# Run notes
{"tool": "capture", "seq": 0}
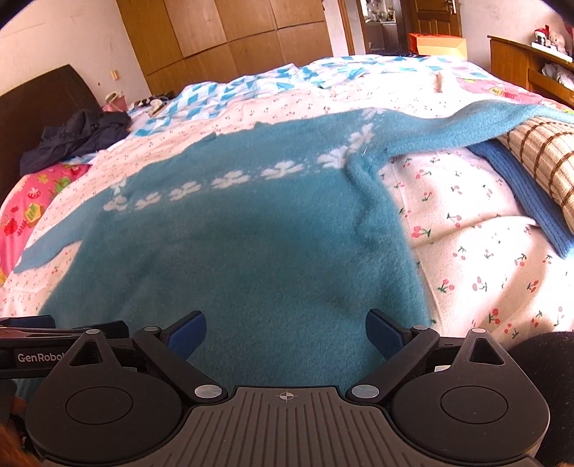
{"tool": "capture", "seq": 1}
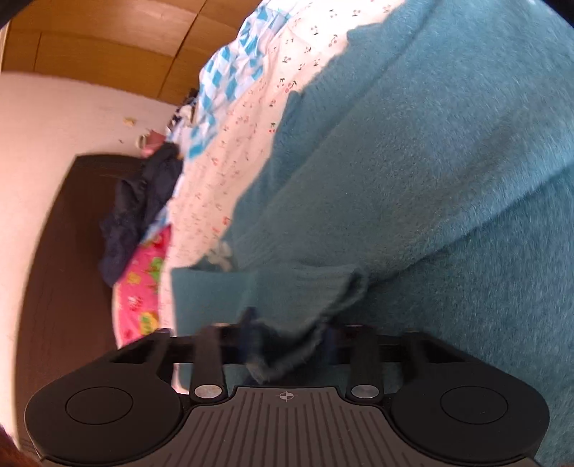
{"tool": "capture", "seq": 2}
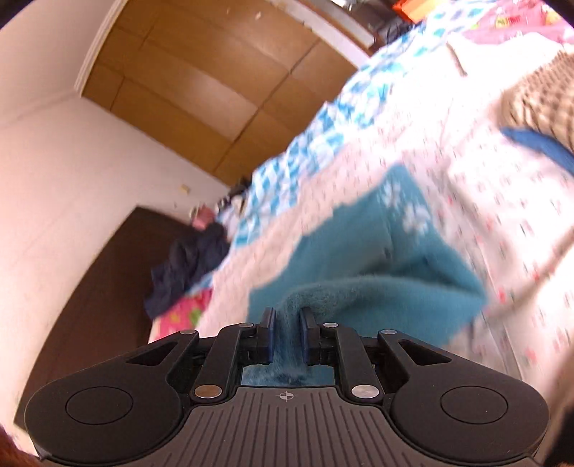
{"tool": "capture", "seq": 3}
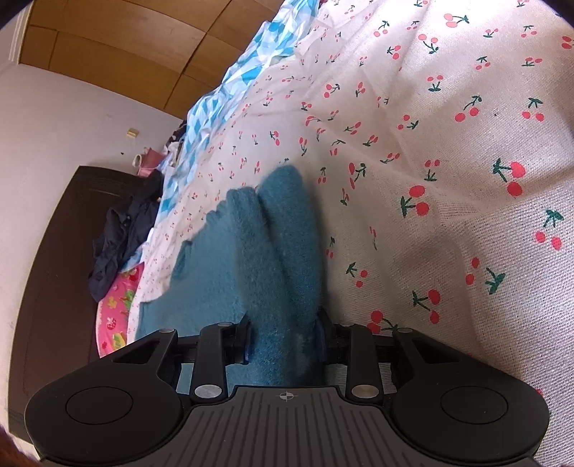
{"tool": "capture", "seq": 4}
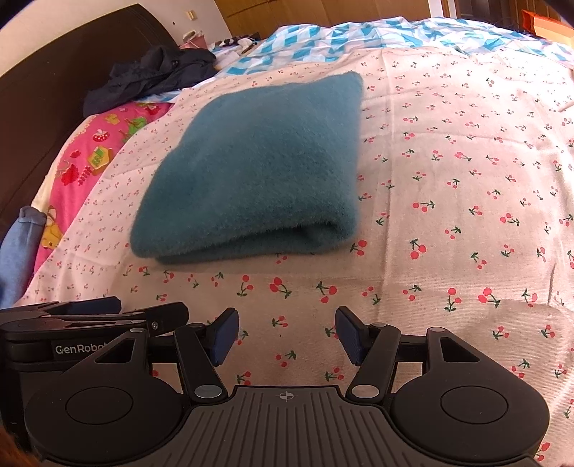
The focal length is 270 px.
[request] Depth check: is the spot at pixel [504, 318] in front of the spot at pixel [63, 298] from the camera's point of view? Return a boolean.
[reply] True
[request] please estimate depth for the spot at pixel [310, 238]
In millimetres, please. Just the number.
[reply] 191
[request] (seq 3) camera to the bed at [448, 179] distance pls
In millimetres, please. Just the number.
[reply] 96
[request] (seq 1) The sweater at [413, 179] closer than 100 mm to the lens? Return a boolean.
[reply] False
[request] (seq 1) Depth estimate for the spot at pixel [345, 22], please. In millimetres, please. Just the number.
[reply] 216
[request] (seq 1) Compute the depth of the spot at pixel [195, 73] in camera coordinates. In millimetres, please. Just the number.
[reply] 1714
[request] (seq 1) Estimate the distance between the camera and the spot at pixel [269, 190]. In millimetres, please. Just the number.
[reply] 266
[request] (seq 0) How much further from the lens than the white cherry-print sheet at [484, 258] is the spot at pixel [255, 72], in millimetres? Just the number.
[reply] 1739
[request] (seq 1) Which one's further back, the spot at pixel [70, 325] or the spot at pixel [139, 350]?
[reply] spot at pixel [70, 325]
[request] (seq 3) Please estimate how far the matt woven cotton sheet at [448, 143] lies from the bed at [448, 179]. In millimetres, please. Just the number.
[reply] 19
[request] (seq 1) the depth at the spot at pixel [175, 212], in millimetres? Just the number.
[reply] 675
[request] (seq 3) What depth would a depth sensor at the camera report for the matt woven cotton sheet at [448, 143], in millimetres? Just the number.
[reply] 99
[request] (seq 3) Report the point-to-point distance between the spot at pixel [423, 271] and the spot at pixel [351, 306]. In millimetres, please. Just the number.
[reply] 53
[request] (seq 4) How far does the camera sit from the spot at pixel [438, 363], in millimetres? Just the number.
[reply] 63
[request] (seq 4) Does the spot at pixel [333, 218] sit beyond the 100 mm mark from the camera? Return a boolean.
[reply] True
